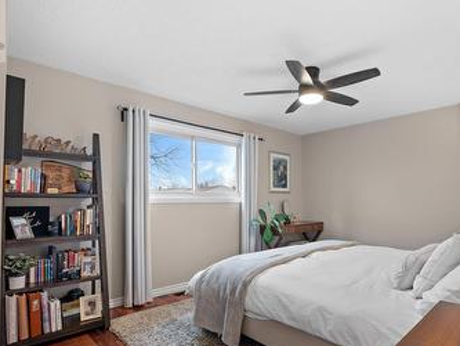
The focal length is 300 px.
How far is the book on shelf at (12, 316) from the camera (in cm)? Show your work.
Opposite edges: (11, 295), (12, 343)
True span ≈ 34.8 cm
Span in the image = √((12 − 11)² + (343 − 295)²) = 48 px
Depth = focal length × true span ÷ span in the image = 300 × 34.8 ÷ 48 = 217.5 cm
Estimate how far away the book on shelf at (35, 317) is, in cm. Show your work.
Opposite edges: (34, 292), (36, 336)
True span ≈ 33.7 cm
Span in the image = √((36 − 34)² + (336 − 292)²) = 44 px
Depth = focal length × true span ÷ span in the image = 300 × 33.7 ÷ 44 = 229.8 cm
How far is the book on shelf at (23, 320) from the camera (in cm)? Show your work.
Opposite edges: (22, 294), (23, 340)
True span ≈ 34.5 cm
Span in the image = √((23 − 22)² + (340 − 294)²) = 46 px
Depth = focal length × true span ÷ span in the image = 300 × 34.5 ÷ 46 = 225.0 cm
